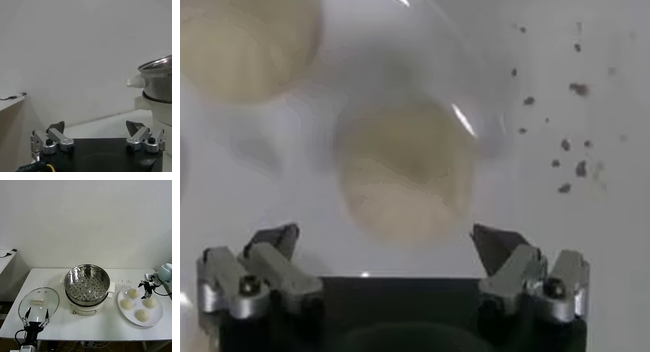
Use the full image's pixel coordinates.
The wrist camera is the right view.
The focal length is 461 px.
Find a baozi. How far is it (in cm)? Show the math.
Pixel: (406, 168)
Opposite edges: (392, 98), (421, 242)
Apparent size = sqrt((421 - 392)^2 + (242 - 98)^2) = 147 px
Real size: about 9.1 cm
Depth = focal length * real size / apparent size = 461 * 9.1 / 147 = 28.5 cm
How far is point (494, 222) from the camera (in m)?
0.294
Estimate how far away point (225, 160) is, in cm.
26.4
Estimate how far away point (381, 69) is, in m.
0.283
